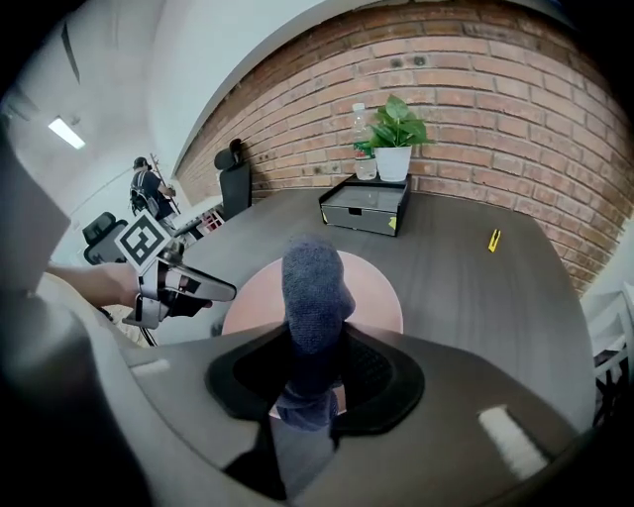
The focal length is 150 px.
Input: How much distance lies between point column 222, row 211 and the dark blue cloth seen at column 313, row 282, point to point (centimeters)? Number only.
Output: 155.8
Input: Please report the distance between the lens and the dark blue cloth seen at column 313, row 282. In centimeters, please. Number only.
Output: 8.9
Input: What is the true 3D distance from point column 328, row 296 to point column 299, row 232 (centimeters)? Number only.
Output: 35.0
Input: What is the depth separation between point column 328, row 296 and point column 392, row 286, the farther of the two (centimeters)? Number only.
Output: 14.2
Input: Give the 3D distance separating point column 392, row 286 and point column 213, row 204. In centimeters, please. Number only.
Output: 152.0
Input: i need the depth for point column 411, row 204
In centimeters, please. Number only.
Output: 41.6
